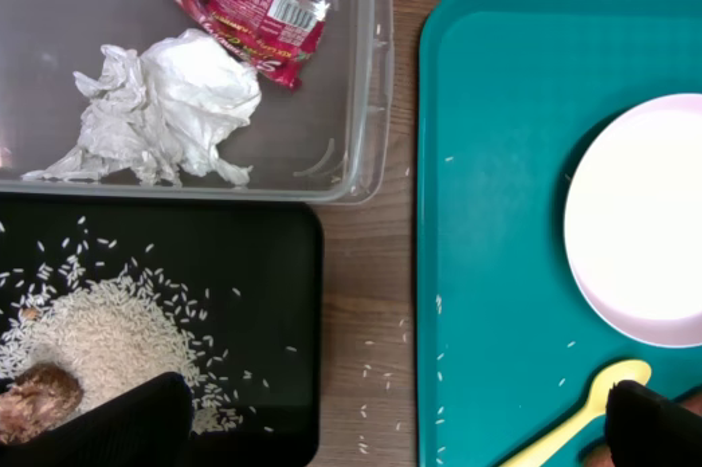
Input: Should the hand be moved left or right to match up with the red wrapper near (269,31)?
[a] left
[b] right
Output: a
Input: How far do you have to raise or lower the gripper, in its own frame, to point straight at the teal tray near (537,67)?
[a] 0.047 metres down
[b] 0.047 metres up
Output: b
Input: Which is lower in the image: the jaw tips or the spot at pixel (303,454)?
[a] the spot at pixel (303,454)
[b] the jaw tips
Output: a
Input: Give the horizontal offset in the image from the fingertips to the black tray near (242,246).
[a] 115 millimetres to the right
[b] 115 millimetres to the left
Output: b
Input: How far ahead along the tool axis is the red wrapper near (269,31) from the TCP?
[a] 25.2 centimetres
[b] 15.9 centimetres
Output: a
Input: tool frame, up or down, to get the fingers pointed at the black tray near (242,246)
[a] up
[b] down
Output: b
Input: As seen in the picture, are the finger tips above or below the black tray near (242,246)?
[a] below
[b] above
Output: a
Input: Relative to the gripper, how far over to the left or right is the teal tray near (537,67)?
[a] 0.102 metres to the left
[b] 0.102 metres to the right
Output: b
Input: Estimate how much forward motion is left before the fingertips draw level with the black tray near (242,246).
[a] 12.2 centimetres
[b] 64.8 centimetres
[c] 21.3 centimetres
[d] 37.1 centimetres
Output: c
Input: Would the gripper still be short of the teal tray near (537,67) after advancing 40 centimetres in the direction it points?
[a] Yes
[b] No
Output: b
